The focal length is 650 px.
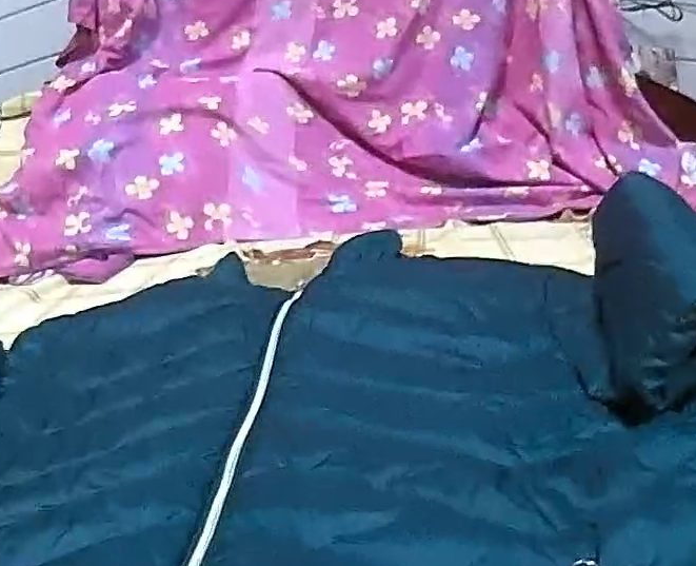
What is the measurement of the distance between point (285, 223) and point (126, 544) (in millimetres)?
692

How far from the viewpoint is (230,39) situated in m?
1.078

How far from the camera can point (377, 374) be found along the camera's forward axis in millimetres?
442

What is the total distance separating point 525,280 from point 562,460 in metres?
0.262

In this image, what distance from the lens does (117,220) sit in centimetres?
85.8

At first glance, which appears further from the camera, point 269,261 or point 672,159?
point 672,159

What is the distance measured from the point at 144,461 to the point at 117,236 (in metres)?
0.552

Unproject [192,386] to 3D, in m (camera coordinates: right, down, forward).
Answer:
(-0.110, 0.069, 0.446)

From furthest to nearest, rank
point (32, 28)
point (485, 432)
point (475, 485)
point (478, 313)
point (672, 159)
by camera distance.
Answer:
point (32, 28), point (672, 159), point (478, 313), point (485, 432), point (475, 485)

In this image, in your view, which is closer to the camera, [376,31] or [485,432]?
[485,432]

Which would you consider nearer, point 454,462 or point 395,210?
point 454,462

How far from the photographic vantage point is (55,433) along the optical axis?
1.321 ft

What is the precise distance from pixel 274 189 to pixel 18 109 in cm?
58.1

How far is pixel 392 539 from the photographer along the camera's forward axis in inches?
10.80

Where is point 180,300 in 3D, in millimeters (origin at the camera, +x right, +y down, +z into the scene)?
(-151, 13, 577)

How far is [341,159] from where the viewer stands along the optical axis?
1061mm

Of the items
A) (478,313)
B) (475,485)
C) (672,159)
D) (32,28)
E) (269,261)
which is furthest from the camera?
(32,28)

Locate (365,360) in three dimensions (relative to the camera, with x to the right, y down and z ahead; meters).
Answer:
(0.013, 0.056, 0.463)

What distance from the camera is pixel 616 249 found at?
44.1cm

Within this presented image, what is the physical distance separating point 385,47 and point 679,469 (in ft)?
2.926

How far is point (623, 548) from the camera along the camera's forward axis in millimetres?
247

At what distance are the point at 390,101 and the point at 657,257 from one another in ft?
2.411

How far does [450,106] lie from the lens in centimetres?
105.2
